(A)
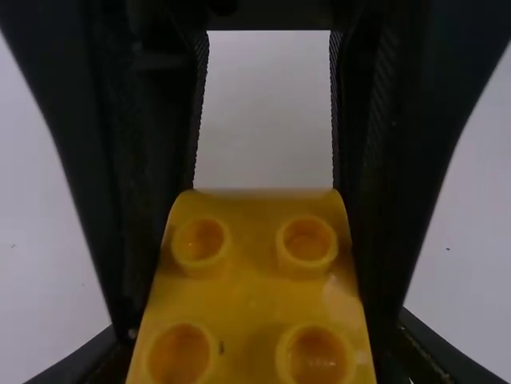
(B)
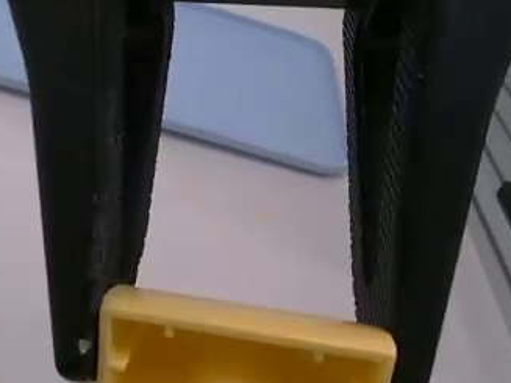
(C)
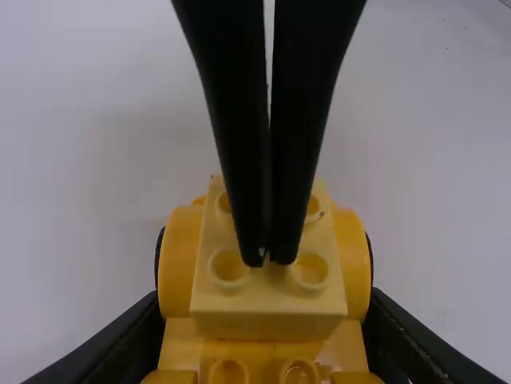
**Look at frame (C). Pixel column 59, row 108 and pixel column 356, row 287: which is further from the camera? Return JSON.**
{"value": "pixel column 59, row 108"}

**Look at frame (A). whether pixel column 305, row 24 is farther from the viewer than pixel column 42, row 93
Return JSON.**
{"value": true}

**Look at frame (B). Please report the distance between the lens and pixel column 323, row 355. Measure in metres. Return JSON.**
{"value_m": 0.067}

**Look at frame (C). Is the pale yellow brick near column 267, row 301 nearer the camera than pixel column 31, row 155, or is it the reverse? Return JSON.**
{"value": "pale yellow brick near column 267, row 301"}

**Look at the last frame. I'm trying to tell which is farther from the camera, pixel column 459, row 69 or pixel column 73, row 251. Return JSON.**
{"value": "pixel column 459, row 69"}

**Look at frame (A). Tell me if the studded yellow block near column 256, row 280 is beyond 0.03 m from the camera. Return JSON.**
{"value": true}

